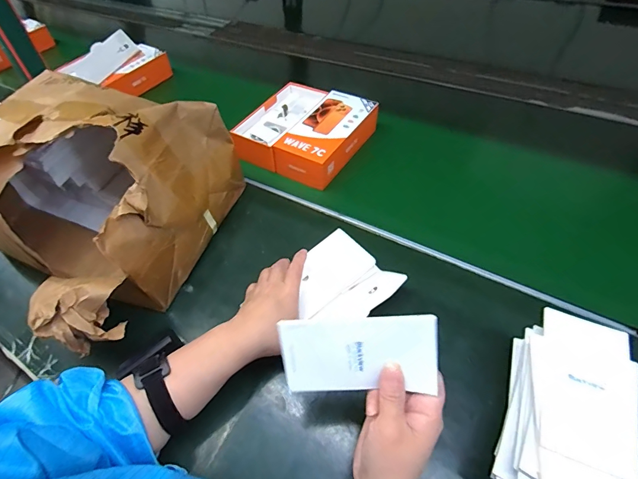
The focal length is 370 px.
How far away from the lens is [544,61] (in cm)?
109.4

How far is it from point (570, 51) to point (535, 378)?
3.442ft

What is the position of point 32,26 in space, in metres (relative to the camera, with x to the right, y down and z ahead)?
(-0.786, -0.584, 0.943)

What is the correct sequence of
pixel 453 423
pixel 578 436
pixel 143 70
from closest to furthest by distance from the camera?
pixel 578 436
pixel 453 423
pixel 143 70

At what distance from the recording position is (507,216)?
0.591 metres

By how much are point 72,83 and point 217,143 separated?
23.4cm

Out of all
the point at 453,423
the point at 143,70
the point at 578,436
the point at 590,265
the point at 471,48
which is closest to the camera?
the point at 578,436

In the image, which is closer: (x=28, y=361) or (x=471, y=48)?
(x=28, y=361)

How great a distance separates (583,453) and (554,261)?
291 mm

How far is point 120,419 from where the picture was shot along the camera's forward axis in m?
0.326

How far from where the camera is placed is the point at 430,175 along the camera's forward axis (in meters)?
0.643

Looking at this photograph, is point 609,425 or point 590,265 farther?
point 590,265

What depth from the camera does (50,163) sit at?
1.536ft

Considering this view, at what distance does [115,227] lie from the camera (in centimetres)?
38.1

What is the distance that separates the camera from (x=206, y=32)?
0.964 meters

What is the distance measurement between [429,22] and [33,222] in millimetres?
1203

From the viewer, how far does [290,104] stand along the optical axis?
69.6 cm

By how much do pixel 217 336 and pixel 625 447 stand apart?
0.351 m

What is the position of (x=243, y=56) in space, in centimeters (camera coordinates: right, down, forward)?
(-19.2, -45.8, 91.8)

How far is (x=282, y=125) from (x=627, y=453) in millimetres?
584

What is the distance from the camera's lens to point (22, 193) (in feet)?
1.864

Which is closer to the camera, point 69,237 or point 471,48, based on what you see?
point 69,237

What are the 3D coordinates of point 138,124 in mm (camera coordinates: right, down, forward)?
(-208, -132, 408)
